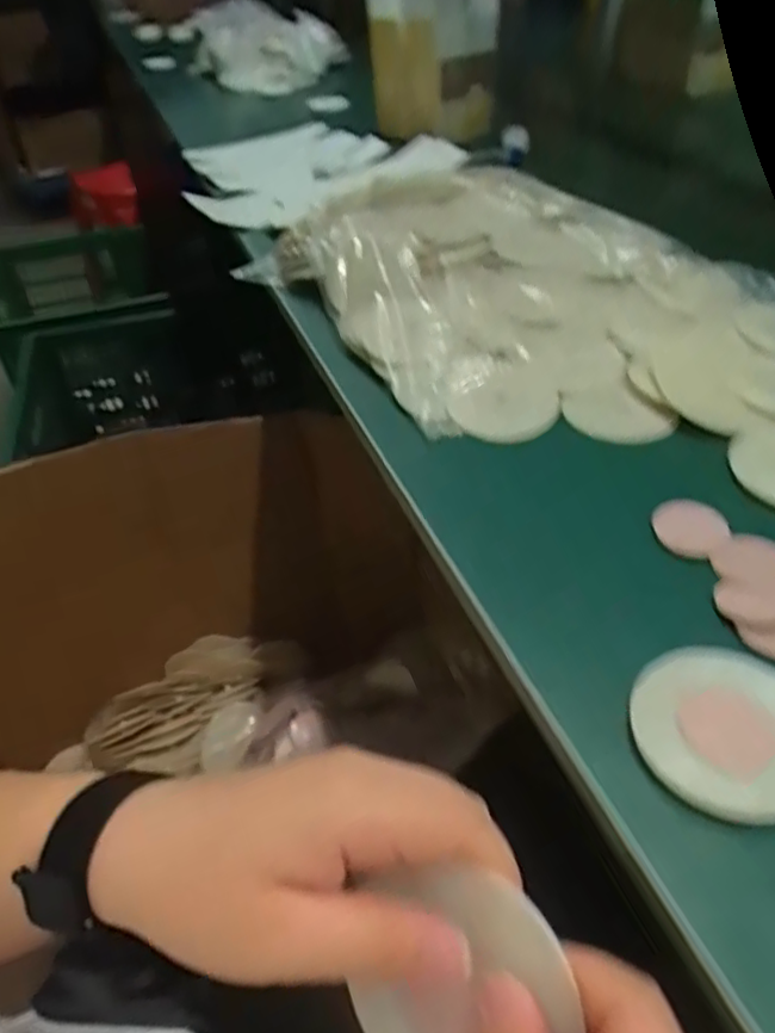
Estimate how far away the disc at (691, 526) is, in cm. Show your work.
Edge pixels: (653, 530), (730, 530)
True size ≈ 4.9 cm
Size in pixels = 730 − 653 = 77 px
Focal length ≈ 730 px
Depth = focal length × true size ÷ size in pixels = 730 × 4.9 ÷ 77 = 46.5 cm
